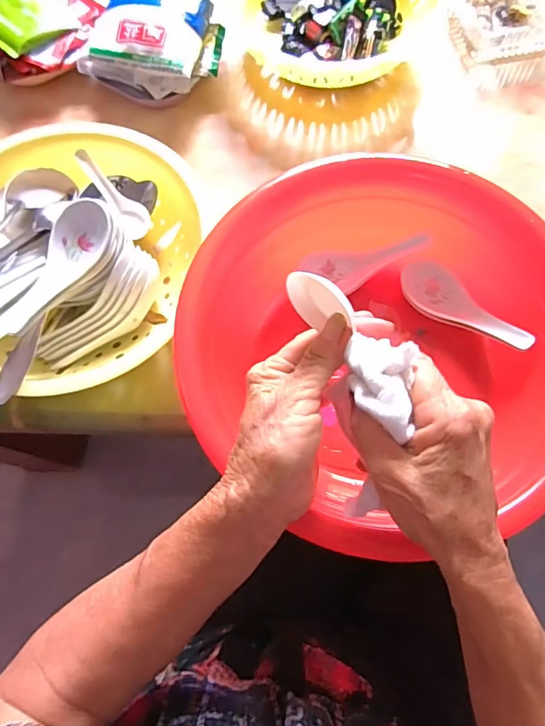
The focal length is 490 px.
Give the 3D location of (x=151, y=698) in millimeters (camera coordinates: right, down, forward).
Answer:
(-77, 214, 316)

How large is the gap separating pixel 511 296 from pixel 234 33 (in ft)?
1.380

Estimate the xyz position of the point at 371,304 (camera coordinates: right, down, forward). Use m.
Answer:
(0.093, -0.055, 0.453)

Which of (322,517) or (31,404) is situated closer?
(322,517)

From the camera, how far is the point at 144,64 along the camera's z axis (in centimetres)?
49.7

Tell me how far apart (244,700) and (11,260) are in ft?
1.240

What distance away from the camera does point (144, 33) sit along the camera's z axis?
492mm

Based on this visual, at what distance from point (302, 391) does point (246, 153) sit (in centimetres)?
34.6

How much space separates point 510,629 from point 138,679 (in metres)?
0.203

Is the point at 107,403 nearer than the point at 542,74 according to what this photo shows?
Yes

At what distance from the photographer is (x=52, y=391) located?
0.382 meters

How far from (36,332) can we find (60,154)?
0.184m

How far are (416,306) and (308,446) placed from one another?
0.236 metres

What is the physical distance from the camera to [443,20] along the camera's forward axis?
1.783 feet

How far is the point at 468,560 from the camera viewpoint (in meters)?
0.239

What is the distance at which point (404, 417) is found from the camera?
0.242 m

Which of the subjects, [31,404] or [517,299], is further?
[31,404]

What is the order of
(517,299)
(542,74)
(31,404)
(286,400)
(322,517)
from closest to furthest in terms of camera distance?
(286,400)
(322,517)
(517,299)
(31,404)
(542,74)

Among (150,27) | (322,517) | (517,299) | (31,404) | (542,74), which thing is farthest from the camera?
(542,74)

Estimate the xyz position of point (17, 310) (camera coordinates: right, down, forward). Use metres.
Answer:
(-0.203, -0.042, 0.395)

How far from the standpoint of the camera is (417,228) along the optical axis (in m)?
0.417

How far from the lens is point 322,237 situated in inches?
17.05

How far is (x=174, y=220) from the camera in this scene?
468 mm
